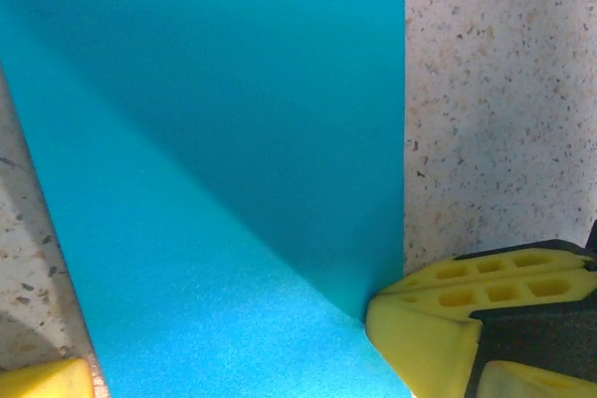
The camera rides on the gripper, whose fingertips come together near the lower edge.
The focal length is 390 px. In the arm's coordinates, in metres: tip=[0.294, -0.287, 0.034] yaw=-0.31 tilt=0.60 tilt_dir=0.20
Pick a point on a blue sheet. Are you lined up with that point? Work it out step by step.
Blue sheet: pixel (215, 139)
Where the gripper would land if lowered straight down: (243, 342)
Gap right in the picture ~ -0.008 m
Gap up in the picture ~ 0.057 m
Picture right, in the arm's axes = (cos(yaw), sin(yaw)) = (cos(-0.31), sin(-0.31)) = (0.952, -0.305)
Picture up, in the arm's axes = (-sin(yaw), cos(yaw)) = (0.305, 0.952)
Move = gap right * picture right + gap up * picture up = -0.008 * (0.952, -0.305) + 0.057 * (0.305, 0.952) = (0.010, 0.057) m
New position = tip + move = (0.294, -0.287) + (0.010, 0.057) = (0.304, -0.230) m
Distance to move = sqrt(0.010**2 + 0.057**2) = 0.058 m
Lined up (within 0.02 m)? 0.058 >= 0.02, so no
